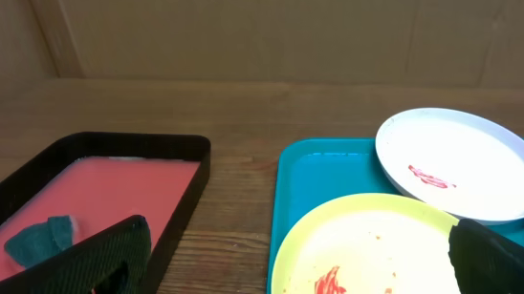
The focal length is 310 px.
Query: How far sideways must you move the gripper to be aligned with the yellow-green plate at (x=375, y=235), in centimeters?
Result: Right: 7.0 cm
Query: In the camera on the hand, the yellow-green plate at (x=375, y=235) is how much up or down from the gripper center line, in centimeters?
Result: Down: 15.0 cm
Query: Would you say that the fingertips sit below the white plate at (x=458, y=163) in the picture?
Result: Yes
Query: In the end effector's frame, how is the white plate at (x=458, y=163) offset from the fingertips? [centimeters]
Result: Right: 19.1 cm, down: 13.7 cm, forward: 24.4 cm
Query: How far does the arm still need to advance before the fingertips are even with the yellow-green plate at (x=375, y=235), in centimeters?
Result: 14.3 cm
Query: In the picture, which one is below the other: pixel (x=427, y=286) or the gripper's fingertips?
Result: Pixel (x=427, y=286)
